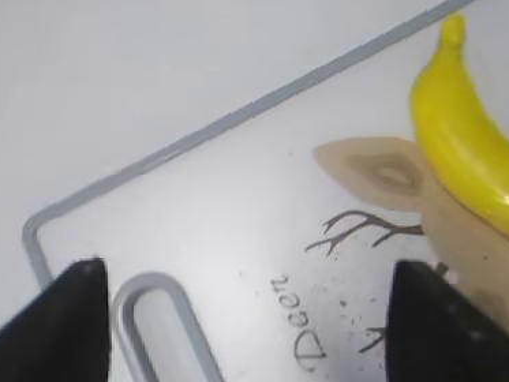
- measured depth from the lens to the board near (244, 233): 344 millimeters
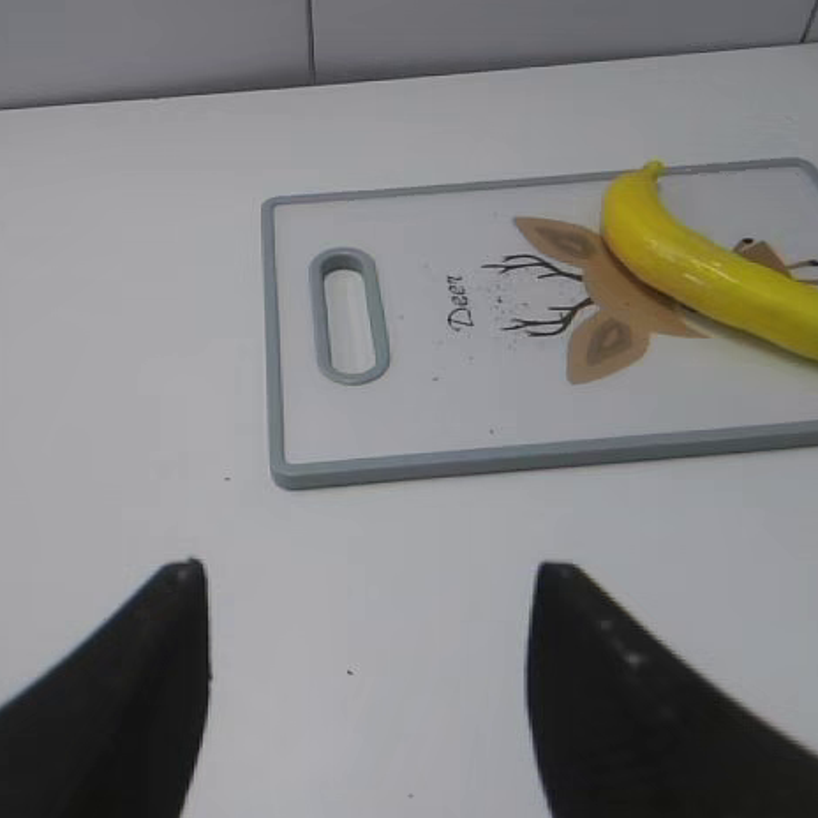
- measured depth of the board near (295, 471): 423 millimeters
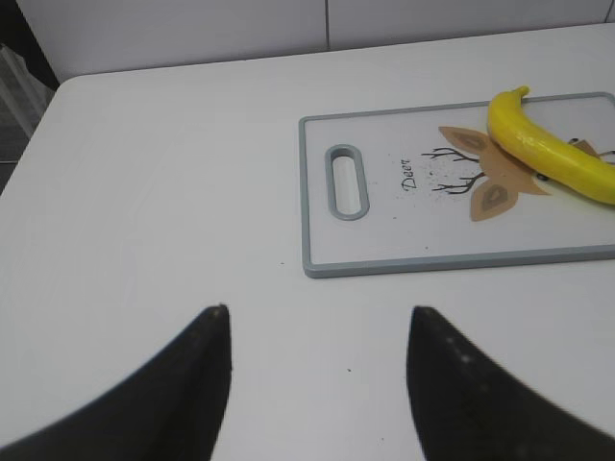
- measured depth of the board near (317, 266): 426 millimeters
